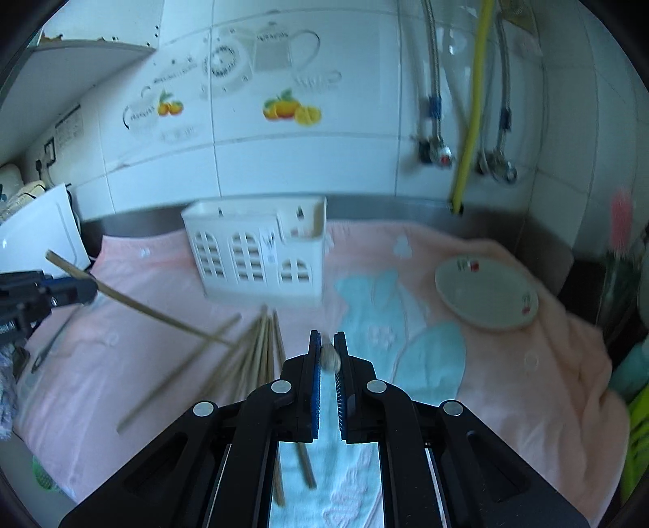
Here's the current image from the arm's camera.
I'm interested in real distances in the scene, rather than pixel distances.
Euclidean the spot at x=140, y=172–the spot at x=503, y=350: 0.734 m
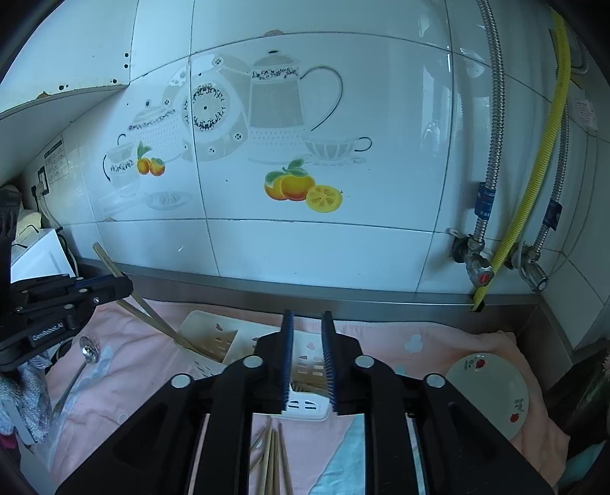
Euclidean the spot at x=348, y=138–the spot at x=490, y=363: 0.437 m
